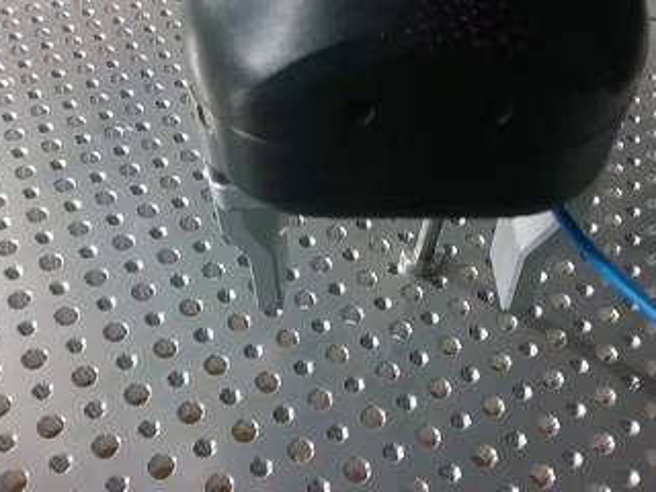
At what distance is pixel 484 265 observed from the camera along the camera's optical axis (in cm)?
27.1

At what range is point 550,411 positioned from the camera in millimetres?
227

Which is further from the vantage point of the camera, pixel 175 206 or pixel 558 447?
pixel 175 206

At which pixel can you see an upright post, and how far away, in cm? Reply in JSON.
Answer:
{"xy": [429, 247], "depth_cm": 25.9}

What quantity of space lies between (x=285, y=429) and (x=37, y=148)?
0.596 feet

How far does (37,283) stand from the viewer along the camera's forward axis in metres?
0.25

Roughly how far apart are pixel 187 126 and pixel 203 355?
0.13m

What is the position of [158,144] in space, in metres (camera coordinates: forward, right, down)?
(0.308, -0.082, -0.049)

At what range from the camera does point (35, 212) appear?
27.3 centimetres

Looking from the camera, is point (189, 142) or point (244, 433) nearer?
point (244, 433)

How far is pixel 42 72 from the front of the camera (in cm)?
33.5

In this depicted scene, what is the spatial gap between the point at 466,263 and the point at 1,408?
0.613 feet

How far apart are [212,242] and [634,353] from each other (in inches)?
7.07

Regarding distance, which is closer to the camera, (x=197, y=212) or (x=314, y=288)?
(x=314, y=288)

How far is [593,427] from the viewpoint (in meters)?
0.22

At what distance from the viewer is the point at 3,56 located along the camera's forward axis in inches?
13.43

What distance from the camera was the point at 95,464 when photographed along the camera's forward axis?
20.2 centimetres

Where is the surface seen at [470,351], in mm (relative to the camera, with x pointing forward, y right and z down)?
(242, 56, 41)
